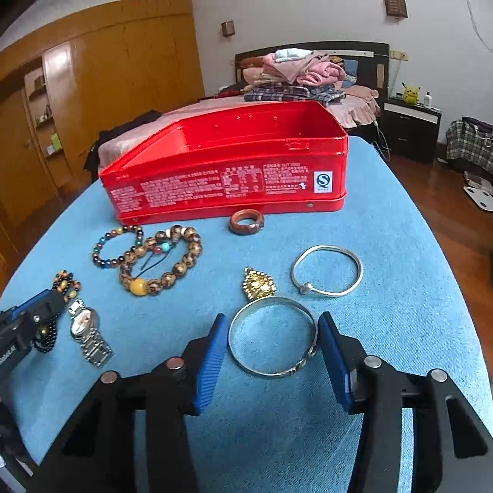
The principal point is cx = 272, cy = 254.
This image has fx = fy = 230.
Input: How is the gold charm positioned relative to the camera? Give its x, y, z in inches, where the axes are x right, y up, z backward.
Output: (-0.3, -0.6, -5.7)
